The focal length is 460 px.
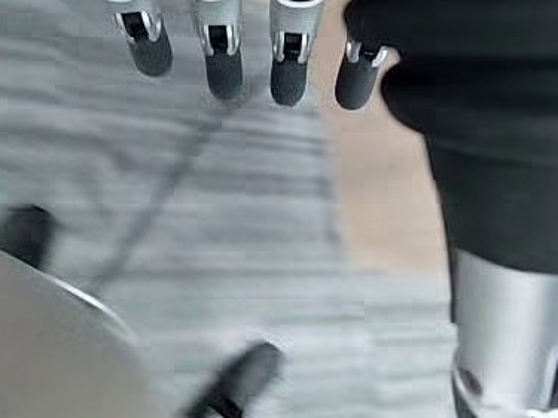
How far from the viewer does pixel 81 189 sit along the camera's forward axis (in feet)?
1.93

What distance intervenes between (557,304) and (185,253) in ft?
1.96

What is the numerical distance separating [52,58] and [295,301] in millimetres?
481

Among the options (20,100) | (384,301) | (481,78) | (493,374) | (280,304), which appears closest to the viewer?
(481,78)

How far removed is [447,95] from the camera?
0.07 m

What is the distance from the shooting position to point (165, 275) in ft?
2.07

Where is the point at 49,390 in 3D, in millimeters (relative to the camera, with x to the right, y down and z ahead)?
(-60, 47, 118)

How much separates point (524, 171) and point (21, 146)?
2.000 feet

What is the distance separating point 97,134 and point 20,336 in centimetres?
51.6

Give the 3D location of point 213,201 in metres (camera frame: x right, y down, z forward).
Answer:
(-0.096, -0.011, 0.668)

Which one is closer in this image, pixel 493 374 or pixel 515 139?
pixel 515 139

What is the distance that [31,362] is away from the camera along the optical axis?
124 millimetres

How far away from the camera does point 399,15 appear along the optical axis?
6.4 centimetres

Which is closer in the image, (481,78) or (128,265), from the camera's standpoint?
(481,78)

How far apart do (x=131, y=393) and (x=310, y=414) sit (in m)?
0.66

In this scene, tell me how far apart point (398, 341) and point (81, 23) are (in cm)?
69.3

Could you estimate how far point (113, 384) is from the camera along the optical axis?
0.430 ft

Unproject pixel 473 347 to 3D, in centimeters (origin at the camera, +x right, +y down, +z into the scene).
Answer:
(3.8, 2.7, 9.3)

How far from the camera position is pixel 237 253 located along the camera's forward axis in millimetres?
681

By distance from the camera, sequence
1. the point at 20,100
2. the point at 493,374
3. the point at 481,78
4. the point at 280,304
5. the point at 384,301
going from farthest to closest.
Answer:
the point at 384,301
the point at 280,304
the point at 20,100
the point at 493,374
the point at 481,78

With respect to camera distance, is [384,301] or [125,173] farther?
[384,301]

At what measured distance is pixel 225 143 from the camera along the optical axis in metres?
0.68

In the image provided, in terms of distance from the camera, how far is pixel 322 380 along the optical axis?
2.421ft
